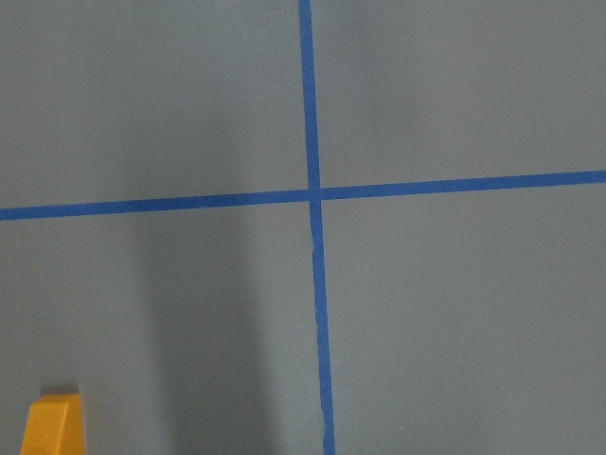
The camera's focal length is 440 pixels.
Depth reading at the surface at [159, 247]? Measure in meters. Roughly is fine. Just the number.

0.37

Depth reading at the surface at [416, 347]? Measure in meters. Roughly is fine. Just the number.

0.37

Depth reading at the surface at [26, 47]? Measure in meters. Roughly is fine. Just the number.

0.36

